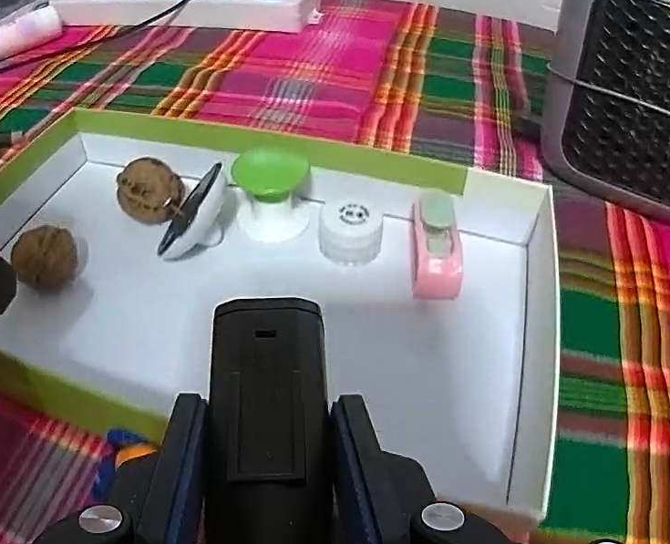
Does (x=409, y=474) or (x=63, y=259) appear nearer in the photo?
(x=409, y=474)

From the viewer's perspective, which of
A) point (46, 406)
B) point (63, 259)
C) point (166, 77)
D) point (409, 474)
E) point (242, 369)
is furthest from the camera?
point (166, 77)

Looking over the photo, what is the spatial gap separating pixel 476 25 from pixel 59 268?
0.416 meters

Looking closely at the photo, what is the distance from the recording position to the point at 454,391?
0.638 ft

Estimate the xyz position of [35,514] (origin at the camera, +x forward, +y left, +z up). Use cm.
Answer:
(15.2, 9.6, -8.0)

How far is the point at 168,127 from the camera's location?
25.5 cm

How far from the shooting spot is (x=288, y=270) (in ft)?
0.765

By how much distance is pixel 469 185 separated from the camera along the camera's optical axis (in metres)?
0.236

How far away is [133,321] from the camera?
0.689 feet

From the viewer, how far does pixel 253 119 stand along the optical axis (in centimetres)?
32.0

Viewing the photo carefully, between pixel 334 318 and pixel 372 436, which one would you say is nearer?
pixel 372 436

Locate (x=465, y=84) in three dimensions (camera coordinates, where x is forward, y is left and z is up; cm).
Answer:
(37.1, -9.4, 13.0)

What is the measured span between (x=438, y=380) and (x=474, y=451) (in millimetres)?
31

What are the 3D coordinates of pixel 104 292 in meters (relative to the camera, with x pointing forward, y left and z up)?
(0.219, 0.095, -0.009)

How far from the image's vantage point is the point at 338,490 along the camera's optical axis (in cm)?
9.9

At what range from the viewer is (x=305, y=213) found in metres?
0.253

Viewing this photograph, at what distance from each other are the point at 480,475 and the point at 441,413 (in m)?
0.027

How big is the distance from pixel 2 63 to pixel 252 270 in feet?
1.136

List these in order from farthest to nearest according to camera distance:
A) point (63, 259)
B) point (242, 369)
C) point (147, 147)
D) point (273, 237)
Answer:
point (147, 147)
point (273, 237)
point (63, 259)
point (242, 369)

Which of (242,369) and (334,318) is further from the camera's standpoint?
(334,318)

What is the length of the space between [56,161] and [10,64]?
22.0cm

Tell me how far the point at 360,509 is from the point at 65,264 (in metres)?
0.176

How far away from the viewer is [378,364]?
202 mm
